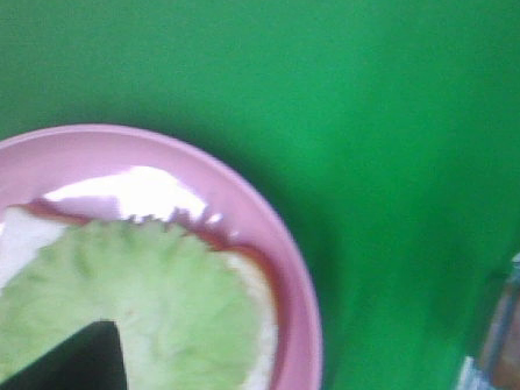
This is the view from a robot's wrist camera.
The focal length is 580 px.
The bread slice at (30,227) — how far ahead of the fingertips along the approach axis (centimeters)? 14.1 cm
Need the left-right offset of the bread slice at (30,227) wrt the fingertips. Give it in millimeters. Left 132 mm
